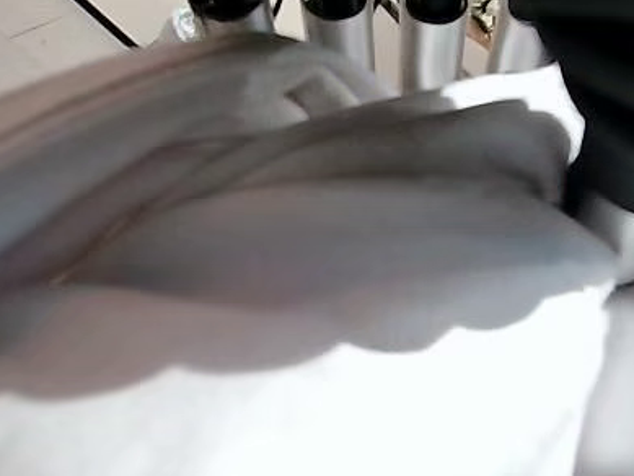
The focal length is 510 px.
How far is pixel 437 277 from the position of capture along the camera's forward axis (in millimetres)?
85

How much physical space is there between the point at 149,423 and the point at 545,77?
98mm

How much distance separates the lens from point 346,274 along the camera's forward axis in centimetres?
8.6

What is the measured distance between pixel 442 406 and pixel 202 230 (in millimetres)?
50

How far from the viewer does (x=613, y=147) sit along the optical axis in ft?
0.256

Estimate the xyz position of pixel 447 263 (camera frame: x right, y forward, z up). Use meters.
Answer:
(0.023, 0.086, -0.004)

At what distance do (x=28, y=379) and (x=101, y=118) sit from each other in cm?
4.3

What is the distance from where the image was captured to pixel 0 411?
7.5 cm

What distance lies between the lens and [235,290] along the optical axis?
85 millimetres

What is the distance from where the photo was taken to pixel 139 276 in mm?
88

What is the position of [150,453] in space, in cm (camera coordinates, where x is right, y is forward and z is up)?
(-2.2, 7.1, -3.0)

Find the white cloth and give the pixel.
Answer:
(365, 374)

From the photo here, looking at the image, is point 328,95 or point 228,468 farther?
point 328,95

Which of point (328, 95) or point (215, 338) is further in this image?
point (328, 95)

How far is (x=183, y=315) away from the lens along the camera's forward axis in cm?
8.2

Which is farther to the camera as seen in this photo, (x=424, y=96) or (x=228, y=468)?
(x=424, y=96)

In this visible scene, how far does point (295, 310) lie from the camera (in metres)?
0.082

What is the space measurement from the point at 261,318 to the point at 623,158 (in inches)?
2.47
